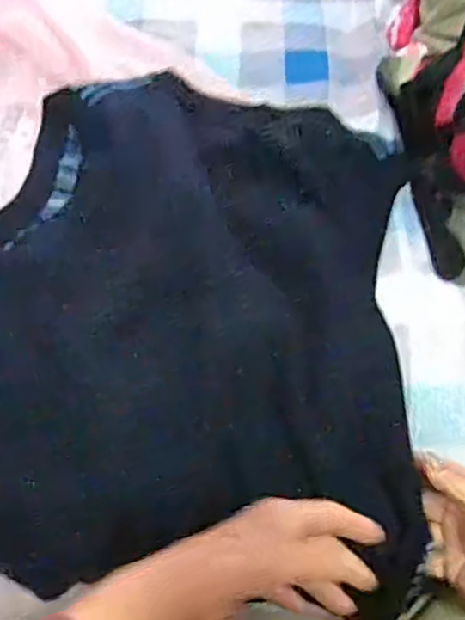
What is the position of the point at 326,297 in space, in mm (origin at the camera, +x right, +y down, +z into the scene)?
(75, -7, 572)

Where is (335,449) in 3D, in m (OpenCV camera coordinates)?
(0.083, 0.116, 0.554)

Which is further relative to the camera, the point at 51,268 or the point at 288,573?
the point at 51,268

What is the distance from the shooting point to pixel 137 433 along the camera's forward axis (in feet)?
1.874

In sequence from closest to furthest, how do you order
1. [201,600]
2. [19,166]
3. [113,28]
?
[201,600]
[19,166]
[113,28]

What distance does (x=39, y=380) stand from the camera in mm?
554

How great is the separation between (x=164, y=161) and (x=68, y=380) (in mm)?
235

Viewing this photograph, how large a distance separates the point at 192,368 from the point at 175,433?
58mm

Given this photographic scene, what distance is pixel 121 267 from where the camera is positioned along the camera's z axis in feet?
1.999

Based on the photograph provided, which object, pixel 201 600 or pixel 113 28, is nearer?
pixel 201 600

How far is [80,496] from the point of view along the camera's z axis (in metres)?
0.552

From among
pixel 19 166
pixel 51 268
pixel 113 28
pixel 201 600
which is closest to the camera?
pixel 201 600

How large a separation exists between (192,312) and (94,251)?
0.109 meters

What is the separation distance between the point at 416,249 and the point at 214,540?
0.356 meters

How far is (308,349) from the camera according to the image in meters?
0.566

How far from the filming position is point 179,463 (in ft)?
1.879

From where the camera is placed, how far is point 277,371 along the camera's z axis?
57.2 centimetres

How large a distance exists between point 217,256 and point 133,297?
0.082 meters

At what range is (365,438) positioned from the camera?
544mm

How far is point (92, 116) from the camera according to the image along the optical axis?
70.4 cm

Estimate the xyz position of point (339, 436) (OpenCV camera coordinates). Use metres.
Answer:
(0.087, 0.105, 0.553)

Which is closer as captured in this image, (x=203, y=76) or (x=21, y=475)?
(x=21, y=475)

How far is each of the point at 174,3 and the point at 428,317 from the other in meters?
0.478
